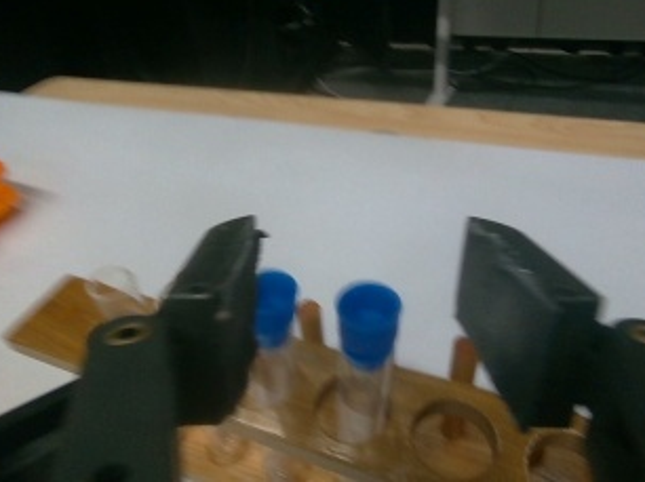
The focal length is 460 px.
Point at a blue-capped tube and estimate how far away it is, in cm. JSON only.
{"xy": [365, 356], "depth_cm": 11.5}
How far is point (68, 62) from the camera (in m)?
1.457
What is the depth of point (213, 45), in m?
1.564
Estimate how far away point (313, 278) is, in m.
0.293
